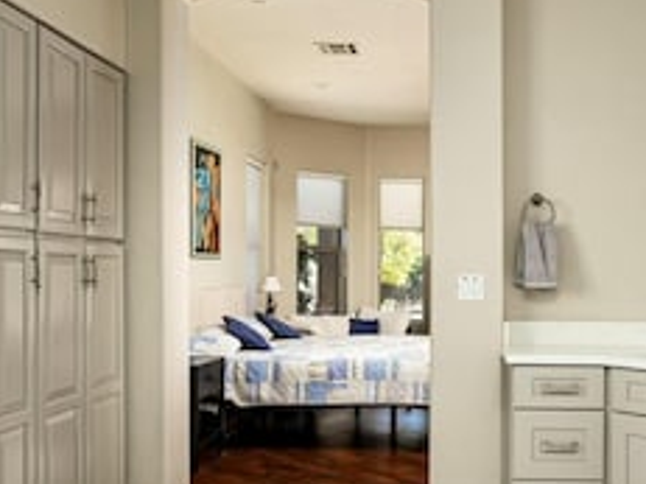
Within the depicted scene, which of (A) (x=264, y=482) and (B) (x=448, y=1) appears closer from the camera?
(B) (x=448, y=1)

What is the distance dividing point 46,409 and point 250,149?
575cm

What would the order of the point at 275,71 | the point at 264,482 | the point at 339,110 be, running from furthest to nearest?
1. the point at 339,110
2. the point at 275,71
3. the point at 264,482

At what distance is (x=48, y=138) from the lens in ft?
11.5

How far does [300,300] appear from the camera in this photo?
10.0 metres

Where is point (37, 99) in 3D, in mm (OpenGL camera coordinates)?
(-974, 494, -3412)

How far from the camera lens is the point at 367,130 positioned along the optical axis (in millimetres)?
10626

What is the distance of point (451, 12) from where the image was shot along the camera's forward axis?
408cm

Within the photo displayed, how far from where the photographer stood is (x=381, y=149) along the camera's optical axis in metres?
10.6

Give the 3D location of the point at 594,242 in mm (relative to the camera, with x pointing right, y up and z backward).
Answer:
(1252, 0, -4117)

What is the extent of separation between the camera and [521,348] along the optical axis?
4.14 metres

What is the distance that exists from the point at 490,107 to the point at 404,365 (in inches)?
108

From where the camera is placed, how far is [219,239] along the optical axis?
7.91 metres

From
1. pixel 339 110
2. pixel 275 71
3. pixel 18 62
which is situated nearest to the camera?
pixel 18 62

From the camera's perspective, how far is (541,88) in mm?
4182

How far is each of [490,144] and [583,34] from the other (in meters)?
0.70

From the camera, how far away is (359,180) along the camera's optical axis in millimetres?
10559

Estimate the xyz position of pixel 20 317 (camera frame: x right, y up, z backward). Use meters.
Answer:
(-1.00, -0.26, -3.29)

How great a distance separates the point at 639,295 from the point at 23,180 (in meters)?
2.60

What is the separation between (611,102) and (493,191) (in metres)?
0.71

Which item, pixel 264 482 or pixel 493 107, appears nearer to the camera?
pixel 493 107

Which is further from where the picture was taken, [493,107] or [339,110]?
[339,110]

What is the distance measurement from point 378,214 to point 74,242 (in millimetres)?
6992
